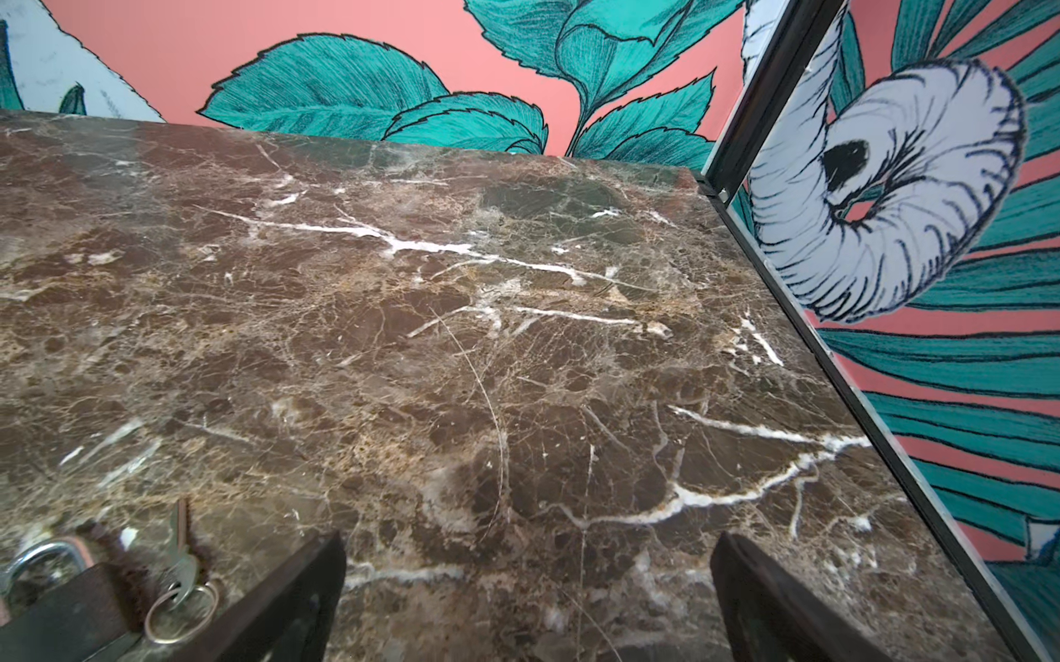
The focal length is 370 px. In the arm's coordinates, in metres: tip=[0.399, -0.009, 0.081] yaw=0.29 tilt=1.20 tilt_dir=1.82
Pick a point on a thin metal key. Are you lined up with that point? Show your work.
Thin metal key: at (182, 575)
Where the gripper would land if it went straight down: (501, 607)
Gap right in the picture ≈ -0.118 m
Gap up in the picture ≈ 0.008 m
Picture right, in the arm's axes = (cos(yaw), sin(yaw)) = (cos(0.29), sin(0.29)) = (0.958, 0.286)
Picture up, in the arm's axes = (-sin(yaw), cos(yaw)) = (-0.286, 0.958)
Move = gap right × picture right + gap up × picture up = -0.118 × (0.958, 0.286) + 0.008 × (-0.286, 0.958) = (-0.115, -0.026) m
Goal = tip + move = (0.399, -0.009) + (-0.115, -0.026) = (0.284, -0.035) m
Length of the move = √((-0.115)² + (-0.026)²) = 0.118 m
Lined up (within 0.02 m)? 0.118 ≥ 0.02, so no
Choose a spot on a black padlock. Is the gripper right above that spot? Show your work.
Black padlock: at (97, 630)
Where the gripper would land if it went straight down: (501, 607)
Gap right in the picture ≈ -0.130 m
Gap up in the picture ≈ -0.008 m
Picture right, in the arm's axes = (cos(yaw), sin(yaw)) = (cos(0.29), sin(0.29)) = (0.958, 0.286)
Picture up, in the arm's axes = (-sin(yaw), cos(yaw)) = (-0.286, 0.958)
Move = gap right × picture right + gap up × picture up = -0.130 × (0.958, 0.286) + (-0.008) × (-0.286, 0.958) = (-0.122, -0.045) m
Goal = tip + move = (0.399, -0.009) + (-0.122, -0.045) = (0.277, -0.054) m
Length of the move = √((-0.122)² + (-0.045)²) = 0.130 m
Lined up (within 0.02 m)? 0.130 ≥ 0.02, so no
